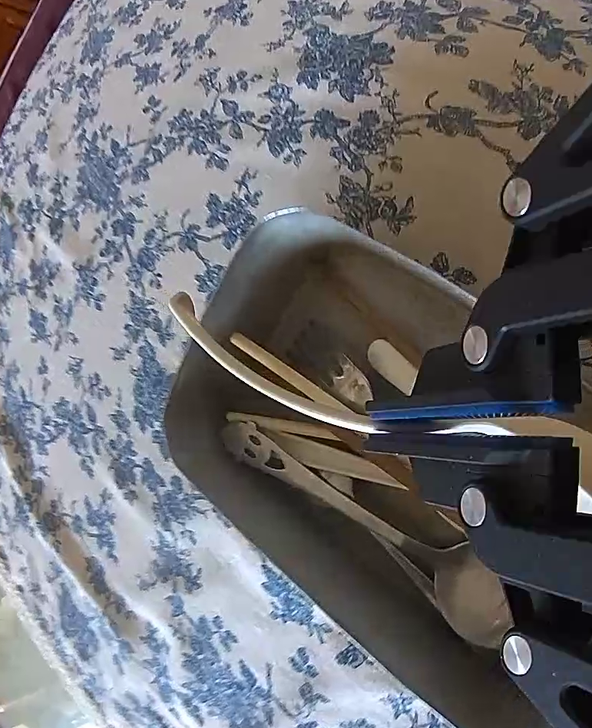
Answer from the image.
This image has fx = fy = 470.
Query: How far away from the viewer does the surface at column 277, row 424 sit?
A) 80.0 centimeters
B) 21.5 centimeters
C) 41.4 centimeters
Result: B) 21.5 centimeters
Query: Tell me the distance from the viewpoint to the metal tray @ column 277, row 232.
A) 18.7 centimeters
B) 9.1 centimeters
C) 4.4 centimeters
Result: A) 18.7 centimeters
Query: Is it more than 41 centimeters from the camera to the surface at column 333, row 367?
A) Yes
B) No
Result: B) No
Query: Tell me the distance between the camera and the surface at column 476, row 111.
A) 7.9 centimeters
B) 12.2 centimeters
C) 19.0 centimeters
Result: C) 19.0 centimeters
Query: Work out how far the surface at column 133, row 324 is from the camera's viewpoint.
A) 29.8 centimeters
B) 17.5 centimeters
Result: A) 29.8 centimeters
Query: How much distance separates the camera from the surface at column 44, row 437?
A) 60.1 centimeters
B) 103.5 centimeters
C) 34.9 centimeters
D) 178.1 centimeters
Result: C) 34.9 centimeters
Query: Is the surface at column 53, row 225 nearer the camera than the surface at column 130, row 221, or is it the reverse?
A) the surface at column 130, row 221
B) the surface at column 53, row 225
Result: A) the surface at column 130, row 221
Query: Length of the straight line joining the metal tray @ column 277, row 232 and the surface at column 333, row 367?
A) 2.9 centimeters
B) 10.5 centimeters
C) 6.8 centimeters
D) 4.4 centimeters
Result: C) 6.8 centimeters
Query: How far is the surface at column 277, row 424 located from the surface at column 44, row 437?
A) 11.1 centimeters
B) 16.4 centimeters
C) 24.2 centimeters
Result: C) 24.2 centimeters
